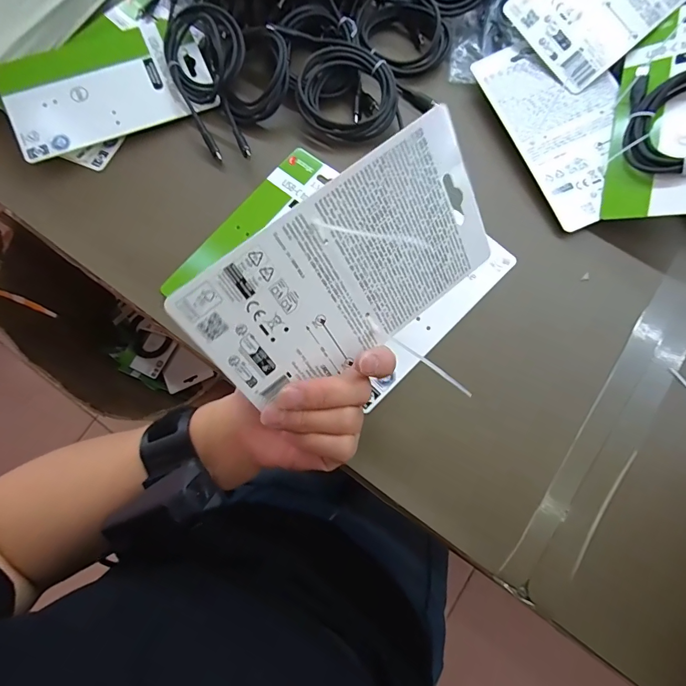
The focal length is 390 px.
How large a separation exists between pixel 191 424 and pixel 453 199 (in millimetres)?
218

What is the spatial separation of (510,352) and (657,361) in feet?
0.337

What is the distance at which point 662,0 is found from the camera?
0.311 metres

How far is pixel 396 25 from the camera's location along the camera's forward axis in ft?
1.258

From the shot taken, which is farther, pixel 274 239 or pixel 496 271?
pixel 496 271

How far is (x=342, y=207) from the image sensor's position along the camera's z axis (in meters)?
0.203

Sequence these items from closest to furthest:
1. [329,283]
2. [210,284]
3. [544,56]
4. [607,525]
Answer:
[210,284] < [329,283] < [607,525] < [544,56]

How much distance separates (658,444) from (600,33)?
13.16 inches

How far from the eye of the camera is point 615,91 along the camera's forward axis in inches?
12.91

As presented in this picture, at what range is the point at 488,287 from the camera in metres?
0.315

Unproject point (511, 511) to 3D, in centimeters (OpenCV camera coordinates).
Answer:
(12.2, 12.2, 28.0)

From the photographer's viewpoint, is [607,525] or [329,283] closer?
[329,283]

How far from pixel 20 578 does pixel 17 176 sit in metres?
0.326

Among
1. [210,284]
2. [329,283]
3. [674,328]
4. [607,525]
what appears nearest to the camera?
[210,284]

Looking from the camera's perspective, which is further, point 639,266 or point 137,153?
point 137,153

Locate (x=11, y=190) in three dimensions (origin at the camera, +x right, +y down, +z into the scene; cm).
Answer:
(-29.6, -13.7, 34.6)

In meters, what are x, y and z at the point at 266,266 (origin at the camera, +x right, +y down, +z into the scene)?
(-0.039, -0.039, 0.196)

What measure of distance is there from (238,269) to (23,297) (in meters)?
0.714

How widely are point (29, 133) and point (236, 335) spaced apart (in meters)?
0.322

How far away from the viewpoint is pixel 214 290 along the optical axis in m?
0.189

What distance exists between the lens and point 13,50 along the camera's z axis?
0.359m

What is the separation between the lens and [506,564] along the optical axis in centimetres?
26.3

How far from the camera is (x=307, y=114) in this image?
0.344 m
